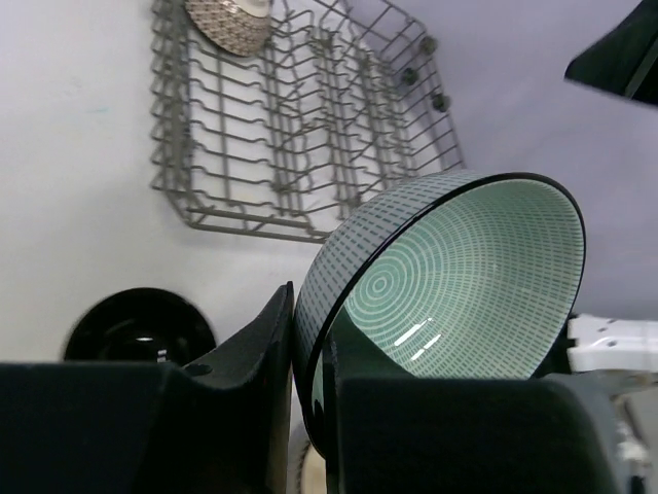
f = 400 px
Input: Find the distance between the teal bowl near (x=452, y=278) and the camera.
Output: Somewhere near 16.7 cm.
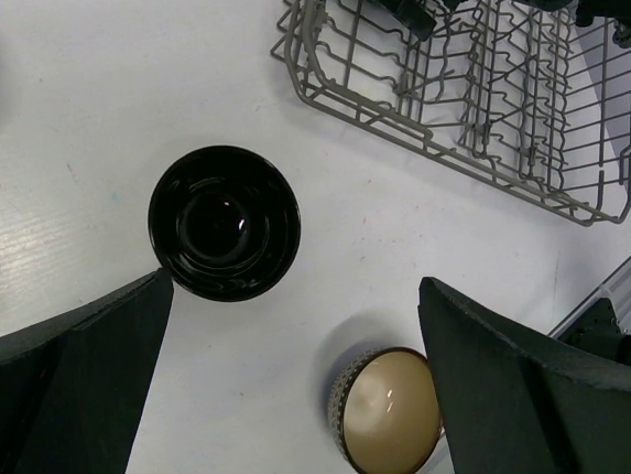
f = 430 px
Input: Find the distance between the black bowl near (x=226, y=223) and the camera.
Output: Somewhere near 35.4 cm.
